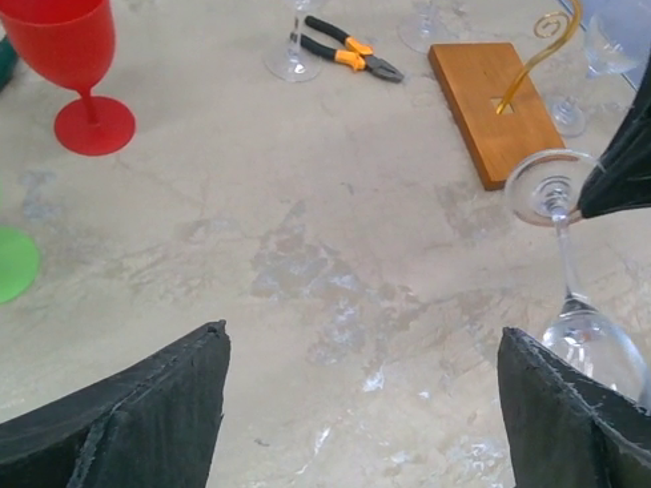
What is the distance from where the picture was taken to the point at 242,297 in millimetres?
539

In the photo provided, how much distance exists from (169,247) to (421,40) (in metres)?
0.43

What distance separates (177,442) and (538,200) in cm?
31.8

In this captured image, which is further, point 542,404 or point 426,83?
point 426,83

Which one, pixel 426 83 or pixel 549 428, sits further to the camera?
pixel 426 83

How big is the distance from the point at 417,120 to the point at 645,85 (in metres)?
0.35

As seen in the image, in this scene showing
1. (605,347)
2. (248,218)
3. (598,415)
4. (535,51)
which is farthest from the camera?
(535,51)

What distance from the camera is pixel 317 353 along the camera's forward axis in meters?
0.52

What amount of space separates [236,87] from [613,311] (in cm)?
48.6

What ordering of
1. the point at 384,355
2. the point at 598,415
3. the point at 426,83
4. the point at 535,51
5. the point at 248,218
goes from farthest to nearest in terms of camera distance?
1. the point at 535,51
2. the point at 426,83
3. the point at 248,218
4. the point at 384,355
5. the point at 598,415

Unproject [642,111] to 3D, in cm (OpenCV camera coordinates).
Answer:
(20.2, -8.5, 34.2)

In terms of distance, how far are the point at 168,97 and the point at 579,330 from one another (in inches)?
19.75

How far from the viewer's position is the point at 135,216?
56.3 centimetres

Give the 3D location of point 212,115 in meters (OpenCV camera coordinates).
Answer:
(-0.120, -0.139, 0.633)

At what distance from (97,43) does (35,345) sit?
250 mm

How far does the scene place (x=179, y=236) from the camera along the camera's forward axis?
0.56m

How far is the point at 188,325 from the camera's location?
52.0 centimetres

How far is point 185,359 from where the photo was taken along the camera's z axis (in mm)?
118

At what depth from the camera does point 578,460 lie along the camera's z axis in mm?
82

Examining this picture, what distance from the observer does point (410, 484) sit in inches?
18.88

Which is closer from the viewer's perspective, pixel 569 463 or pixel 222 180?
pixel 569 463

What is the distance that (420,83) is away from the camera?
0.71 meters

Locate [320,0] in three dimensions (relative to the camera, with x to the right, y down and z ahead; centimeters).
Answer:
(-0.4, -25.8, 60.8)
